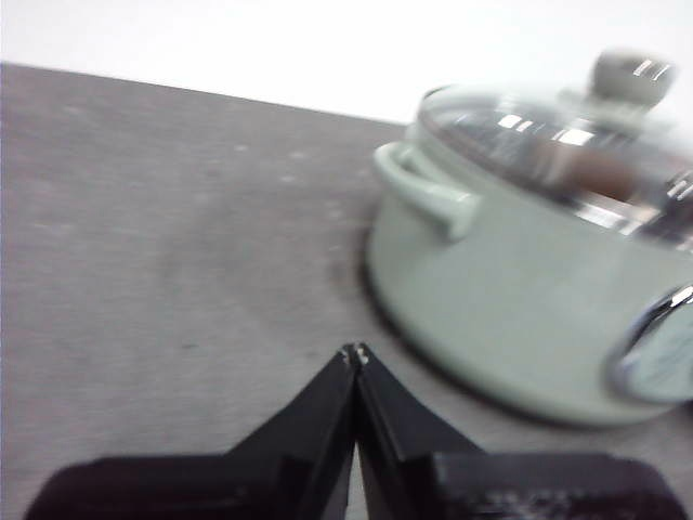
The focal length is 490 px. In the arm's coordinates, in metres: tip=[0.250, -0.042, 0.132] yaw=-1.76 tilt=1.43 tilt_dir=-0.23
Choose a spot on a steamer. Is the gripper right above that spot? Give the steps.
Steamer: pixel (508, 314)
Going straight down, the gripper lands: below the image
Offset right in the image ≈ 0.095 m
Offset up in the image ≈ 0.111 m
Image right, in the arm's axes = (cos(yaw), sin(yaw)) = (cos(-1.76), sin(-1.76)) = (-0.188, -0.982)
Image up, in the arm's axes = (-sin(yaw), cos(yaw)) = (0.982, -0.188)
Move = offset right · image right + offset up · image up = 0.095 · (-0.188, -0.982) + 0.111 · (0.982, -0.188) = (0.091, -0.114) m
New position = tip + move = (0.250, -0.042) + (0.091, -0.114) = (0.341, -0.156) m
Length of the move = √(0.091² + (-0.114)²) = 0.146 m
Lined up (within 0.02 m)? 0.146 ≥ 0.02, so no
